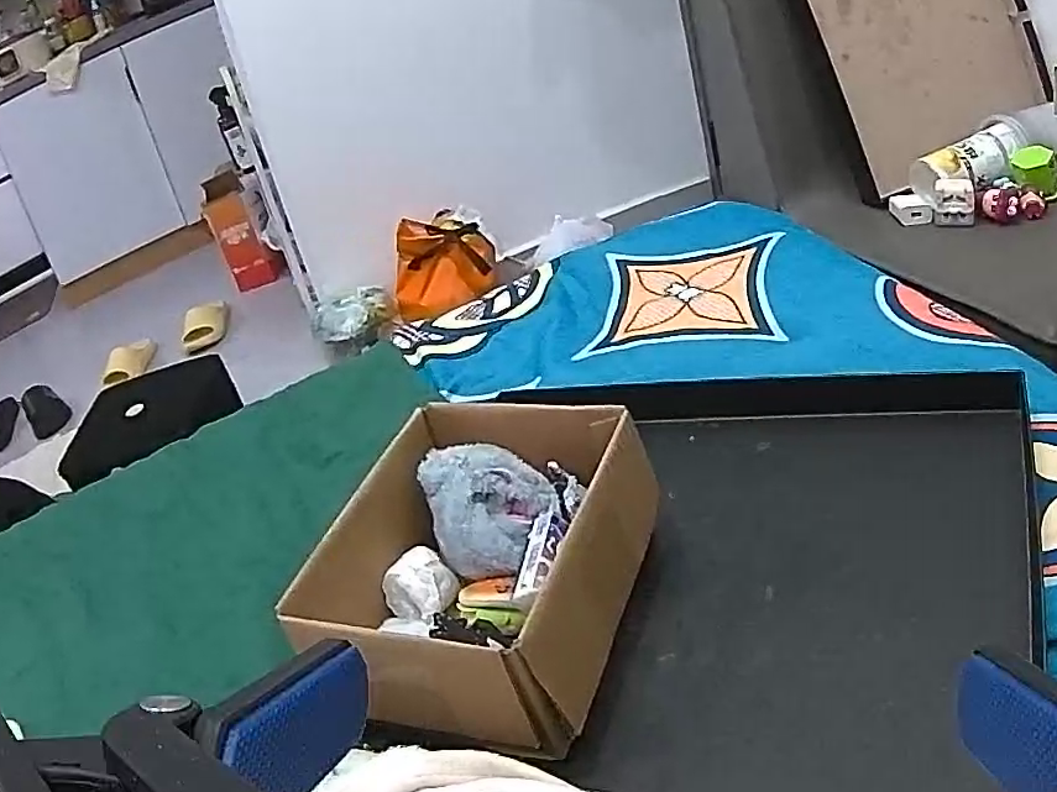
- Going by the photo, to move the black tray at [821, 577] to where the brown cardboard box at [438, 676] is, would you go right or left?
1. left 2. right
- 1. left
- For the black tray at [821, 577], the stationary target, which direction must the burger-shaped toy at [493, 602] be moved horizontally in the image?
1. left 2. right
- 2. right
- which way does the black tray at [821, 577] need to move to get to the grey-blue plush toy at [481, 507]? left or right?
1. right 2. left
- 2. left
- Would the robot find the brown cardboard box at [438, 676] narrow enough for its fingers, which open to 10cm?
1. Yes 2. No
- 2. No
- In this photo, would you say the brown cardboard box at [438, 676] is down or up from the grey-blue plush toy at [481, 507]?
1. down 2. up
- 1. down
